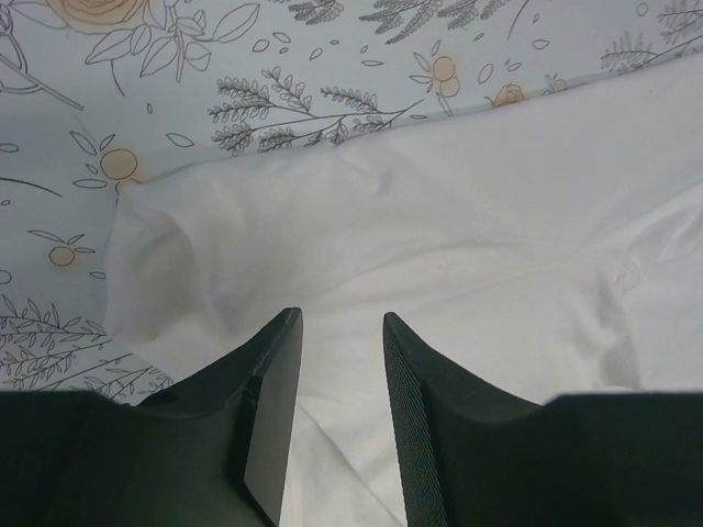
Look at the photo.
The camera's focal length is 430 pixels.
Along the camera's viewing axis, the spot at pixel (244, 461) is 7 centimetres out.
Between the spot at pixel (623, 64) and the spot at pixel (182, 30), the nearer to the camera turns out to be the spot at pixel (182, 30).
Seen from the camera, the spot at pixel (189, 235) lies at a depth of 18 centimetres.
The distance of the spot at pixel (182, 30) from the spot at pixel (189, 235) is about 8 centimetres.
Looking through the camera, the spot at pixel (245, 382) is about 8 centimetres away.
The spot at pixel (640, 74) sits 22 centimetres from the camera.
